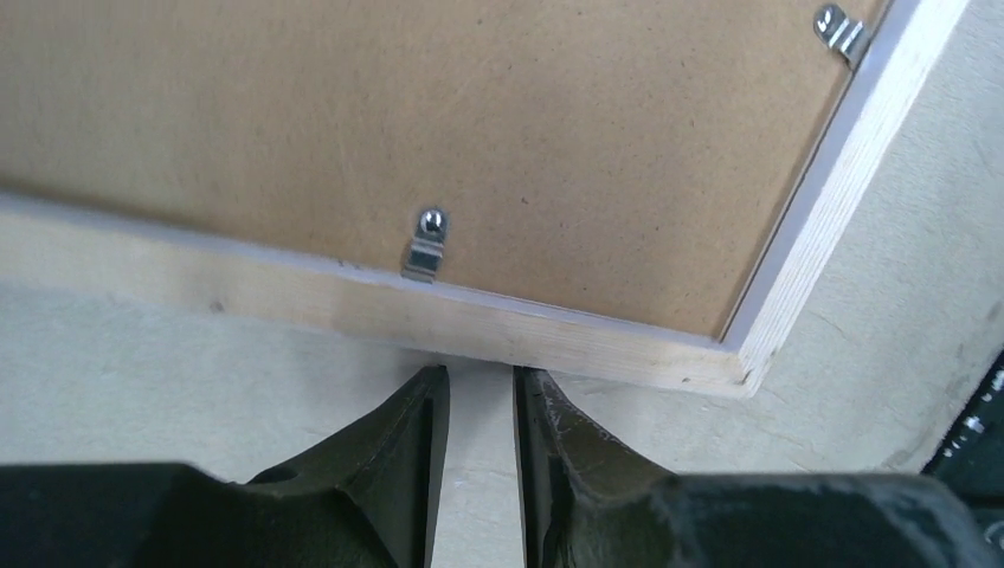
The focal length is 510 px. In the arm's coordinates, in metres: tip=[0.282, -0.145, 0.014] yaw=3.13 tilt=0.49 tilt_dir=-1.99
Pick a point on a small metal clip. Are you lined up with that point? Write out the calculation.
Small metal clip: pixel (423, 260)
Where the gripper would land: (480, 366)
Offset right in the picture: about -0.014 m
Offset up in the picture: about 0.036 m
Picture right, in the arm's axes = (cos(yaw), sin(yaw)) = (cos(3.13), sin(3.13)) = (-1.000, 0.012)
Picture up, in the arm's axes = (-sin(yaw), cos(yaw)) = (-0.012, -1.000)
Move = offset right * picture right + offset up * picture up = -0.014 * (-1.000, 0.012) + 0.036 * (-0.012, -1.000) = (0.014, -0.036) m
Goal = tip + move = (0.282, -0.145) + (0.014, -0.036) = (0.296, -0.181) m
Length of the move = sqrt(0.014^2 + (-0.036)^2) = 0.039 m
Lined up (within 0.02 m)? 0.039 >= 0.02, so no
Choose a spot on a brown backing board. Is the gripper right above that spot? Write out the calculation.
Brown backing board: pixel (600, 124)
Where the gripper would land: (480, 366)
Offset right in the picture: about 0.032 m
Offset up in the picture: about 0.069 m
Picture right, in the arm's axes = (cos(yaw), sin(yaw)) = (cos(3.13), sin(3.13)) = (-1.000, 0.012)
Picture up, in the arm's axes = (-sin(yaw), cos(yaw)) = (-0.012, -1.000)
Move = offset right * picture right + offset up * picture up = 0.032 * (-1.000, 0.012) + 0.069 * (-0.012, -1.000) = (-0.033, -0.069) m
Goal = tip + move = (0.282, -0.145) + (-0.033, -0.069) = (0.249, -0.214) m
Length of the move = sqrt((-0.033)^2 + (-0.069)^2) = 0.076 m
Lined up (within 0.02 m)? 0.076 >= 0.02, so no
